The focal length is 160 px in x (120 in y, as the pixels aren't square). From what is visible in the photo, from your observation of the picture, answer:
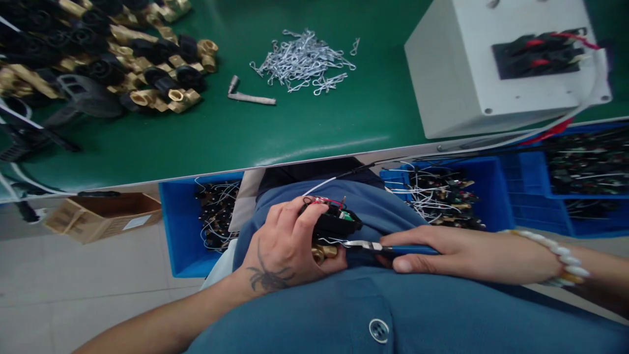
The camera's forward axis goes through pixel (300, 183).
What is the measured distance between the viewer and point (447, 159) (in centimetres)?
65.3

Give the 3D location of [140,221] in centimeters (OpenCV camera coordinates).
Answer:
(-83.6, 26.7, 81.4)

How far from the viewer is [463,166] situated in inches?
29.07

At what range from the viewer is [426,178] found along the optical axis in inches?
30.19

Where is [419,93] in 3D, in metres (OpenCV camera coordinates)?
(0.173, -0.172, 0.224)

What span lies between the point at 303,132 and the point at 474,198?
89.2 cm

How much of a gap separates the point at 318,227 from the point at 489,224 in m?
1.099

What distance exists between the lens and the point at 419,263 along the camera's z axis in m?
0.132

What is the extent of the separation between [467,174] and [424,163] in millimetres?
243

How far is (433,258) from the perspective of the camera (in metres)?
0.132

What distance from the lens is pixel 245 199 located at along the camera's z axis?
48.1 centimetres

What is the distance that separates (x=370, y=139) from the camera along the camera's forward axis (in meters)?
0.228

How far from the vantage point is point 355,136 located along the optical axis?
0.229m

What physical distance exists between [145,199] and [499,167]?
2.022 m

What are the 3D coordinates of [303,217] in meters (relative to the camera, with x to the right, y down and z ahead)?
(0.004, 0.043, 0.143)

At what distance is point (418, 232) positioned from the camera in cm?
15.6

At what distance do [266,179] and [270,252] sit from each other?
0.286m
